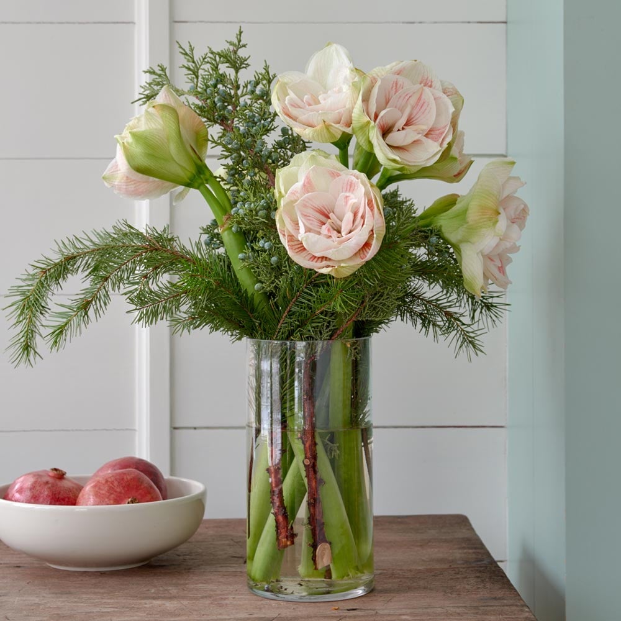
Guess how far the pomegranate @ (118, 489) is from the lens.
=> 1.31 m
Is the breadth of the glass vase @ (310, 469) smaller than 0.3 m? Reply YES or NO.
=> YES
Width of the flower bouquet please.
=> 0.57 m
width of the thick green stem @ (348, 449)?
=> 0.03 m
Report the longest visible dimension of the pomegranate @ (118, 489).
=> 0.09 m
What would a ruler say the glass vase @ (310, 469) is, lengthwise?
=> 0.28 m
